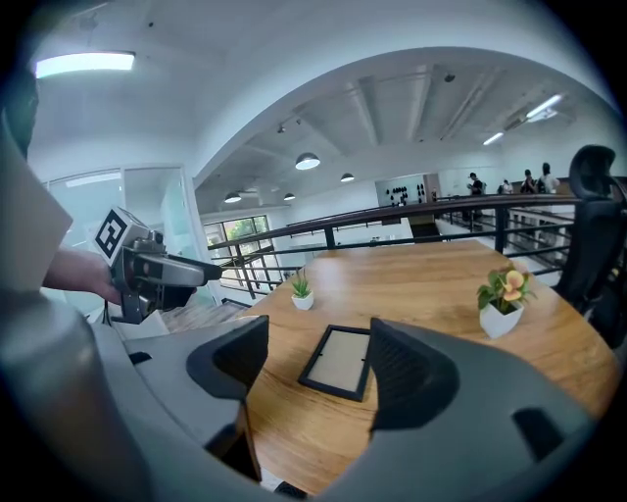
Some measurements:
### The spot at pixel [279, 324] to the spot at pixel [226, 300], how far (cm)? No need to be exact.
Approximately 245 centimeters.

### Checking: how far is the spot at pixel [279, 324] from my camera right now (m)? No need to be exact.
About 0.38 meters from the camera.

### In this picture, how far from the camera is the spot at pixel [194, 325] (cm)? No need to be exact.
Estimated at 164 centimeters.

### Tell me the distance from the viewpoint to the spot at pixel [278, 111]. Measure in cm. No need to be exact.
The camera is 111 centimeters from the spot at pixel [278, 111].

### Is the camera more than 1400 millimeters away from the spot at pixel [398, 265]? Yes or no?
no

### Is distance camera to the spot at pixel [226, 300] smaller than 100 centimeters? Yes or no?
no

